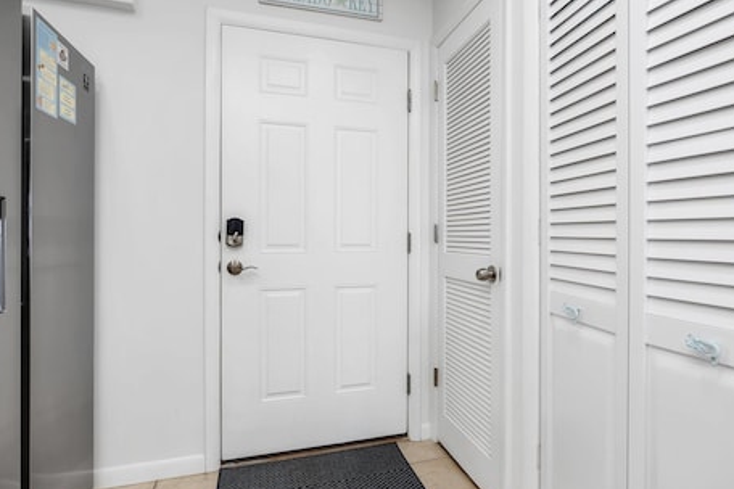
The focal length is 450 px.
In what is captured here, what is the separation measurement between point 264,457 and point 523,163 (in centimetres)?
177

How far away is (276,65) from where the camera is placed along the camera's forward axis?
217 cm

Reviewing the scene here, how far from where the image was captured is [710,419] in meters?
0.88

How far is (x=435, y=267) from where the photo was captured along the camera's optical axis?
230cm

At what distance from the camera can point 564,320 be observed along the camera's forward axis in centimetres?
136

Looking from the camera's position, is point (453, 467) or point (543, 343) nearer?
point (543, 343)

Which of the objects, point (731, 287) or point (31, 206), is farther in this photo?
point (31, 206)

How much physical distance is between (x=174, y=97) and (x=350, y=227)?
0.98 m

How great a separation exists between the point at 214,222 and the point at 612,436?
173cm

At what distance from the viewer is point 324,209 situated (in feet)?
7.34

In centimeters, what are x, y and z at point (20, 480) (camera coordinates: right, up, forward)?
(-100, -68, 140)

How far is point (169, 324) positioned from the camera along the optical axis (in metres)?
2.07

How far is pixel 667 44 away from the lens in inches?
37.7

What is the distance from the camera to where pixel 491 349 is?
175cm

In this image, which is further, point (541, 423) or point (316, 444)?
point (316, 444)

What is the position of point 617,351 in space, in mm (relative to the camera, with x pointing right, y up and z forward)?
(641, -273, 1122)

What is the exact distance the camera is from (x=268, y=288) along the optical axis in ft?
7.15

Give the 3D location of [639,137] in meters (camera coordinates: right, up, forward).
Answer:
(0.65, 0.25, 1.03)

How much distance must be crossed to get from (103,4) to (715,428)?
8.17ft

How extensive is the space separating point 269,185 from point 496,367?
129 centimetres

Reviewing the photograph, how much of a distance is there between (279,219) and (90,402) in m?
1.06

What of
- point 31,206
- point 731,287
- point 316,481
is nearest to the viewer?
point 731,287

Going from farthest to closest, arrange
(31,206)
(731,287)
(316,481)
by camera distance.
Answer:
(316,481), (31,206), (731,287)
